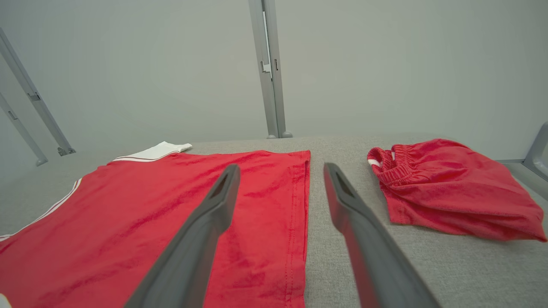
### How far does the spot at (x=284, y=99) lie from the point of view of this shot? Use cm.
72.8

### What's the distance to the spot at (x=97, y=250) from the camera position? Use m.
0.242

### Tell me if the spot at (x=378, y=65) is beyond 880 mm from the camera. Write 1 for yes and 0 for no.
0

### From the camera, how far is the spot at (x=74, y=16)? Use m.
0.643

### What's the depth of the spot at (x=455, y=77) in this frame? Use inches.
24.7

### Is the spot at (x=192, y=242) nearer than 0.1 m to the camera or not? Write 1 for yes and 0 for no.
1

